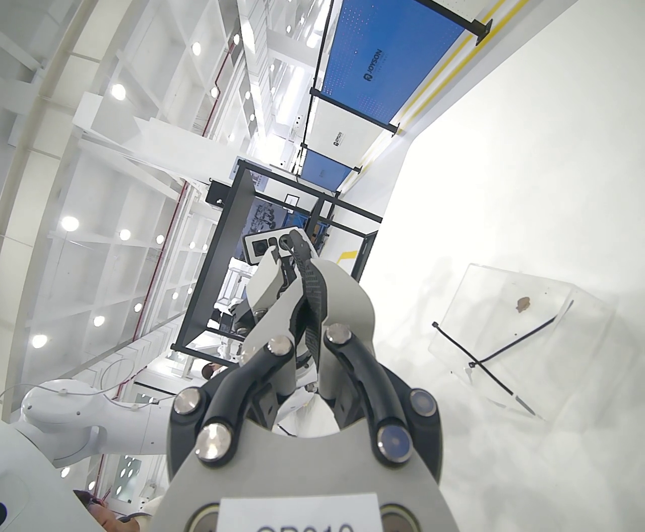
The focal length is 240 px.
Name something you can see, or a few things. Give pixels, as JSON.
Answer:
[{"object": "clear sheet", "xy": [510, 297]}]

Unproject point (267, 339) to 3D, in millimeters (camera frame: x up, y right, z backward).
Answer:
(-31, -17, -88)

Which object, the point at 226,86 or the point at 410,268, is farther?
the point at 226,86

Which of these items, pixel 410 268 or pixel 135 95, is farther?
pixel 135 95

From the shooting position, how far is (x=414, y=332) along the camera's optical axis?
13.30 inches

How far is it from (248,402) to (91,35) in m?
2.829

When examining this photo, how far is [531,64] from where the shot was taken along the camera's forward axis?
0.987 feet

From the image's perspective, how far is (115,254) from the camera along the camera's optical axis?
2.932 m

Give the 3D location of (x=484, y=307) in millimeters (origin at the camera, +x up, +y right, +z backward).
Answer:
(-56, 171, -246)

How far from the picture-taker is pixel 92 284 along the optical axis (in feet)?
8.937

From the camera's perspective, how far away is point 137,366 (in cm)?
342.4

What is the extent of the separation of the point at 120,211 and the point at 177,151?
119.9 cm

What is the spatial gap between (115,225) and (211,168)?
1.469 m

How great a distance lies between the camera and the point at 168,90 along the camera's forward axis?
103.91 inches

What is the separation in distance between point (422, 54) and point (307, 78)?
3156 mm

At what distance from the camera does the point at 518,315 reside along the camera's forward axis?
20.9 centimetres

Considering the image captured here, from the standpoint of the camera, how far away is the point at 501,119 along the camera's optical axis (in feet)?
1.072

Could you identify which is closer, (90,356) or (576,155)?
(576,155)
